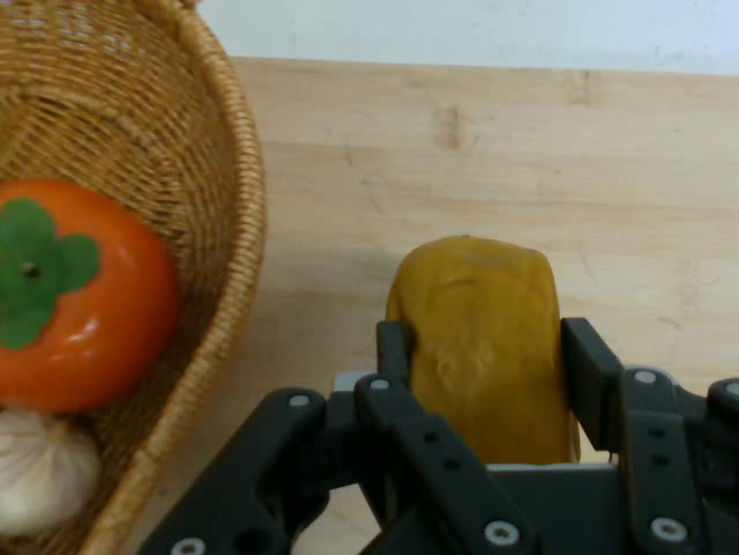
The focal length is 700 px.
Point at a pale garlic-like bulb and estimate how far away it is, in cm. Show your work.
Position in the image: (40, 468)
Edge pixels: (50, 415), (50, 532)
Apparent size = 532 - 415 = 117 px
True size: about 4.2 cm
Distance = focal length * true size / apparent size = 700 * 4.2 / 117 = 25.1 cm
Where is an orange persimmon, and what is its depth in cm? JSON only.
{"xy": [81, 295], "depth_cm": 24.6}
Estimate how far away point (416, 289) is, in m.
0.20
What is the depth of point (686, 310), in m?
0.32
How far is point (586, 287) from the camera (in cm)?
32.0
